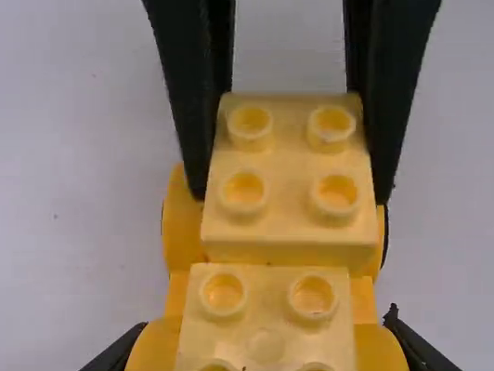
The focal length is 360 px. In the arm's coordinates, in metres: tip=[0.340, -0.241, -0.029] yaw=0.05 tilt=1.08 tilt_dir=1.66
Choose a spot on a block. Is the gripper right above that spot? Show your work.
Block: pixel (265, 359)
Going straight down, the gripper lands at: (267, 340)
Gap right in the picture ≈ 0.002 m
Gap up in the picture ≈ -0.011 m
Picture right, in the arm's axes = (cos(yaw), sin(yaw)) = (cos(0.05), sin(0.05)) = (0.999, 0.050)
Picture up, in the arm's axes = (-sin(yaw), cos(yaw)) = (-0.050, 0.999)
Move = gap right × picture right + gap up × picture up = 0.002 × (0.999, 0.050) + (-0.011) × (-0.050, 0.999) = (0.003, -0.011) m
Target = tip + move = (0.340, -0.241) + (0.003, -0.011) = (0.343, -0.252) m
Distance to move = √(0.003² + (-0.011)²) = 0.011 m
Lined up (within 0.02 m)? 0.011 < 0.02, so yes
